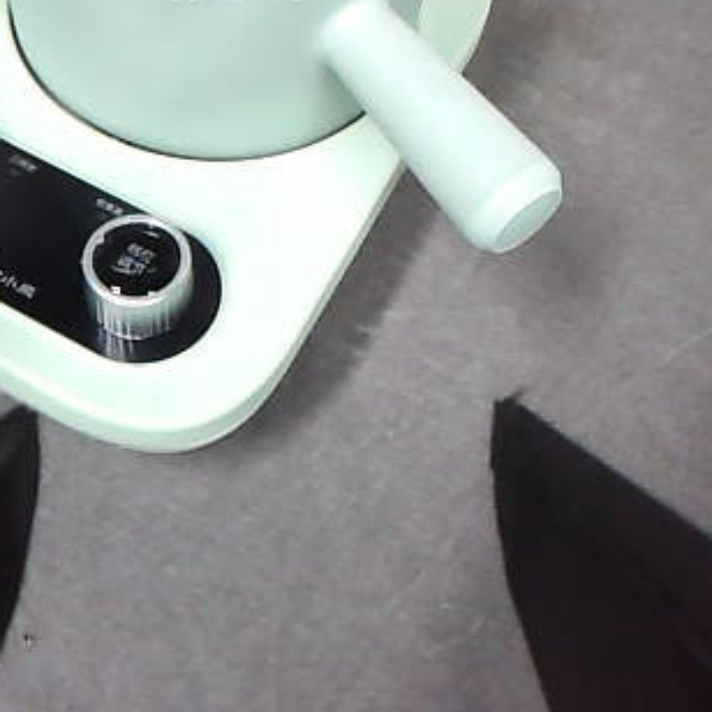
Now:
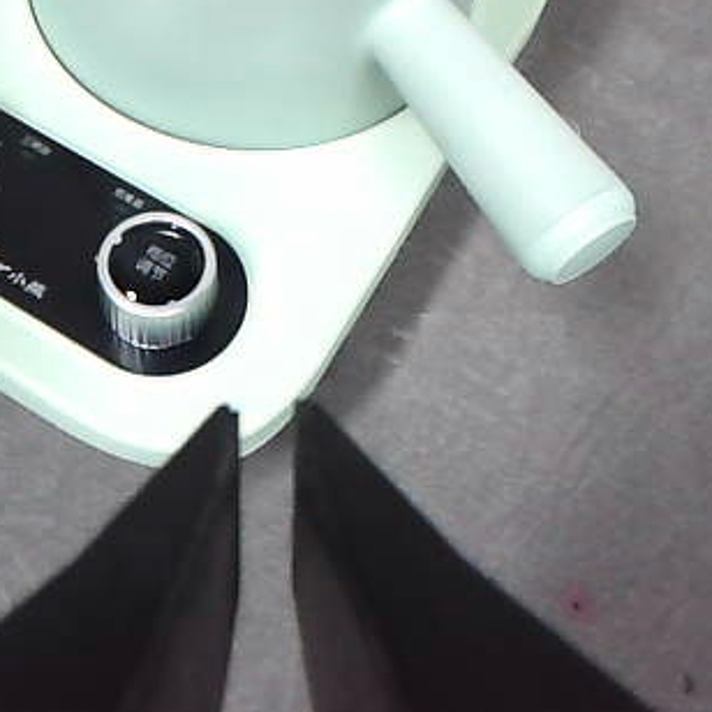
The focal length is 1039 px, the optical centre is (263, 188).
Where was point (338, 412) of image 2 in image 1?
[311, 402]
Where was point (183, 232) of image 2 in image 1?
[159, 231]
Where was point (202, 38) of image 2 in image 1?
[171, 54]
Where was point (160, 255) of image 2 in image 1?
[140, 252]
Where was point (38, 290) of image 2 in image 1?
[28, 291]
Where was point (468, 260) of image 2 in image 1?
[426, 261]
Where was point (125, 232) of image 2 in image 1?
[107, 233]
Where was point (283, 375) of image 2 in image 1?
[256, 358]
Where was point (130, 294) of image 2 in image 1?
[114, 288]
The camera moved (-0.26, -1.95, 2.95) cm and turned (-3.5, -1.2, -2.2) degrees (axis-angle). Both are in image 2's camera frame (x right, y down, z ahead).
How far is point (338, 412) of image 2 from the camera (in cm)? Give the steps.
Same point in image 1: (311, 402)
Lens distortion: small
With the camera's turn undone = (311, 402) rotated by (3.5, 1.2, 2.2) degrees = (325, 339)
Shift in y = 339 - 412 = -73 px
Pixels from centre = 339 - 188 = 151 px
Depth = (focal length * move down - pixels from centre * move ahead) / shift = (1039 * (-1.95) - 151 * 2.95) / (-73) = (-2026.05 - 445.45) / (-73) = -2471.5 / (-73) = 33.9 cm
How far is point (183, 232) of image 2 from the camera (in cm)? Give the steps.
Same point in image 1: (159, 231)
Lens distortion: small
With the camera's turn undone = (159, 231) rotated by (3.5, 1.2, 2.2) degrees = (181, 164)
Shift in y = 164 - 232 = -68 px
Pixels from centre = 164 - 188 = -24 px
Depth = (focal length * move down - pixels from centre * move ahead) / shift = (1039 * (-1.95) - (-24) * 2.95) / (-68) = (-2026.05 - (-70.8)) / (-68) = -1955.25 / (-68) = 28.8 cm
